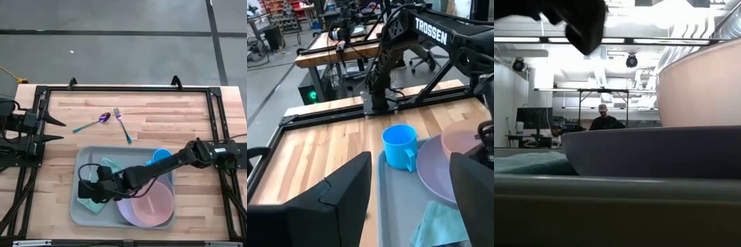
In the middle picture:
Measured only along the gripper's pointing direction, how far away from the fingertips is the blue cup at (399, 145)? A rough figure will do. Roughly 37 centimetres ahead of the tips.
